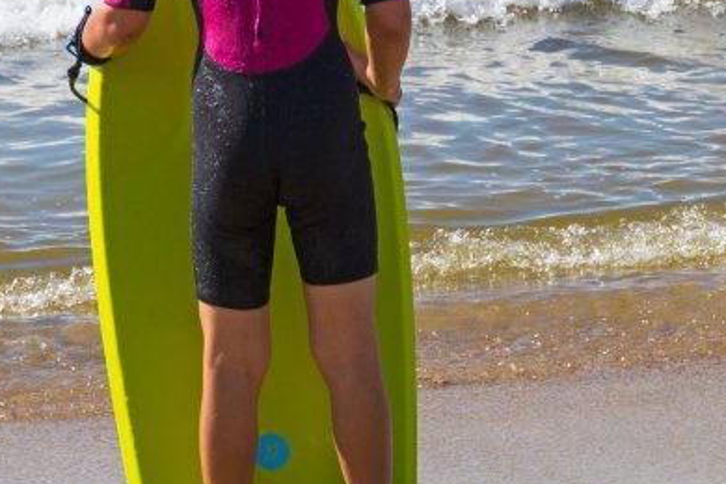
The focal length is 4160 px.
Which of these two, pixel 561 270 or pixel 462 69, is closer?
pixel 561 270

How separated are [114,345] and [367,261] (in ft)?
2.48

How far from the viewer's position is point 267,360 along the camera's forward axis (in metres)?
7.43

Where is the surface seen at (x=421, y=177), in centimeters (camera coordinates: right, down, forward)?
(19, -21, 1372)

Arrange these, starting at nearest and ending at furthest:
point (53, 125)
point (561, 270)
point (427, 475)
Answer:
point (427, 475)
point (561, 270)
point (53, 125)

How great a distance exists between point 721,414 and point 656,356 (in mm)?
899

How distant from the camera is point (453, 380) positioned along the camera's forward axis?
1009 centimetres

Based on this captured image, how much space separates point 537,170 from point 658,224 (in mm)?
1345

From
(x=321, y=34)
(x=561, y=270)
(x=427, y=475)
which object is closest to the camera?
(x=321, y=34)

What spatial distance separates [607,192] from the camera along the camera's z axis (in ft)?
43.9

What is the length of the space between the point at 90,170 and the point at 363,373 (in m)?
0.75

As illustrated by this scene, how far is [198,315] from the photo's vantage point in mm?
7952

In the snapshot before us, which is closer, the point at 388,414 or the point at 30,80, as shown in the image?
the point at 388,414

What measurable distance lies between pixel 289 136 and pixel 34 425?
105 inches

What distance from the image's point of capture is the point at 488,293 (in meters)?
11.5

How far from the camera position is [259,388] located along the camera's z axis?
7481mm

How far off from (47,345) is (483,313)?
1.20 m

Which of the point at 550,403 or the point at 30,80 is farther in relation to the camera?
the point at 30,80

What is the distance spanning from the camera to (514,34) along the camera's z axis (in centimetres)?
1876

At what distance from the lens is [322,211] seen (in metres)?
7.16

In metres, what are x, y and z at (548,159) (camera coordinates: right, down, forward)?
(0.63, -0.28, 14.14)

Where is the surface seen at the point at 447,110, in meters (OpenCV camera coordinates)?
(0.32, -0.49, 15.58)

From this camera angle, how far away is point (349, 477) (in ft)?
24.9
